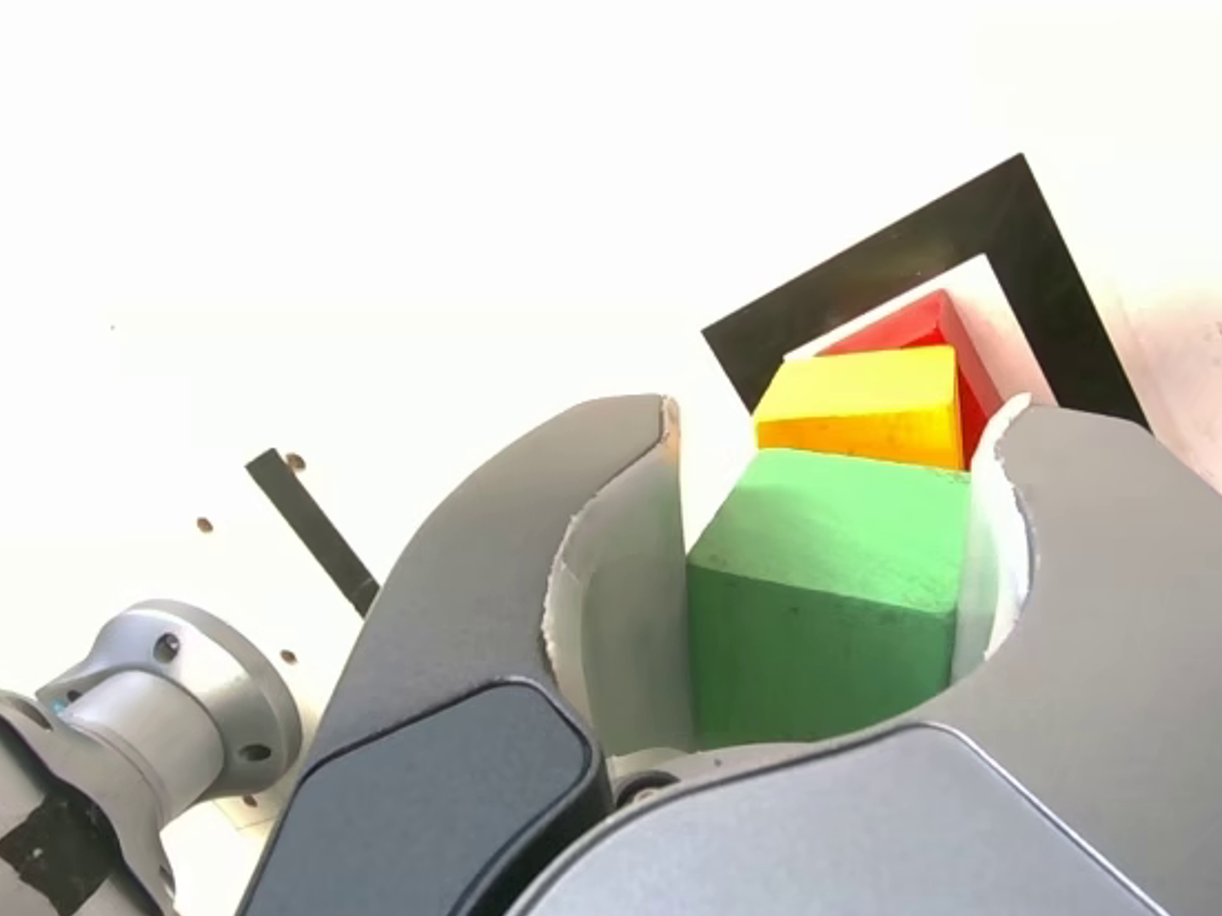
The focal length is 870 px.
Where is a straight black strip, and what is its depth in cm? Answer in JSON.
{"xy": [271, 471], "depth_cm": 33.0}
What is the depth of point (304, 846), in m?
0.06
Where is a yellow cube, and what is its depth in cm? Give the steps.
Position in the image: (881, 404)
Edge pixels: (757, 408), (956, 408)
Size in pixels = 956 - 757 = 199 px
Physical size ≈ 4.0 cm
Depth = focal length * physical size / size in pixels = 870 * 4.0 / 199 = 17.5 cm
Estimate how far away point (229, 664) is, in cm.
37.0
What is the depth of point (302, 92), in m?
0.26
